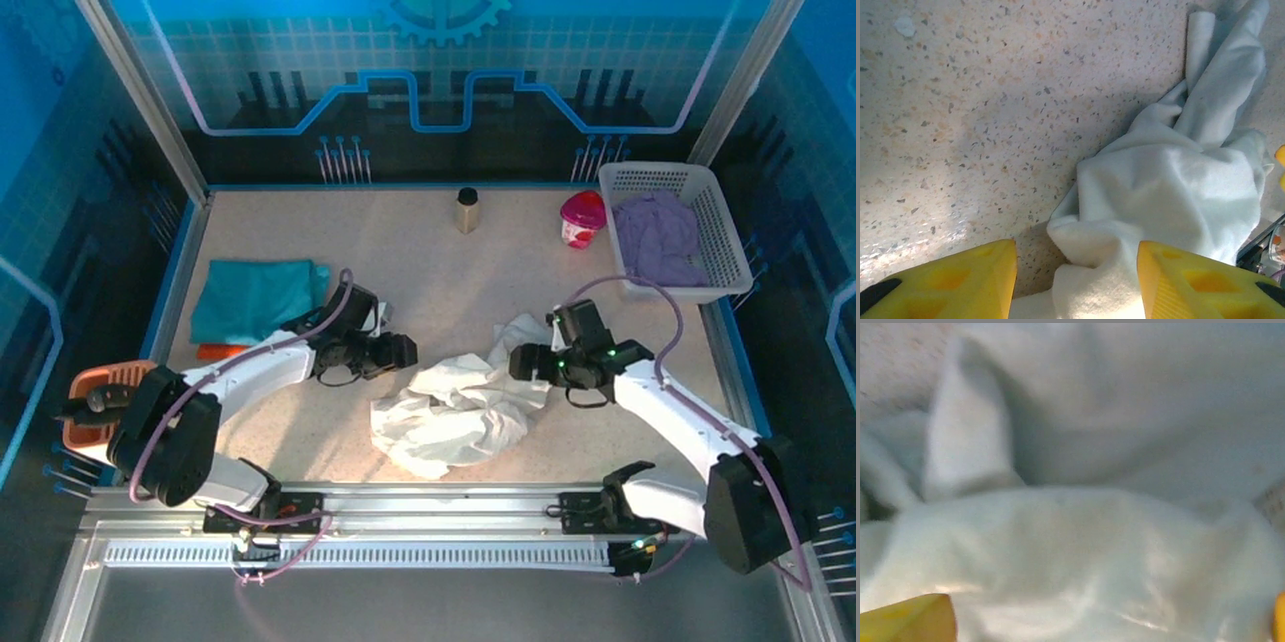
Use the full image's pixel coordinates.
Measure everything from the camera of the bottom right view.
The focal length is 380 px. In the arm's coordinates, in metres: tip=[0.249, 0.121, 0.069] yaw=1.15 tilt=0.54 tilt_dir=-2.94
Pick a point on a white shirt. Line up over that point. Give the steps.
White shirt: at (1115, 430)
Spot straight below the gripper: (1126, 596)
Error right in the picture ~ -0.018 m
Error up in the picture ~ 0.050 m
Picture right, in the arm's axes = (cos(yaw), sin(yaw)) = (cos(1.15), sin(1.15)) = (0.408, 0.913)
Picture up, in the arm's axes = (-sin(yaw), cos(yaw)) = (-0.913, 0.408)
Move = error right * picture right + error up * picture up = -0.018 * (0.408, 0.913) + 0.050 * (-0.913, 0.408) = (-0.053, 0.004) m
Target = tip + move = (0.249, 0.121) + (-0.053, 0.004) = (0.196, 0.125) m
Distance to move = sqrt((-0.053)**2 + 0.004**2) = 0.053 m
Already lined up (within 0.02 m)? 0.053 >= 0.02, so no
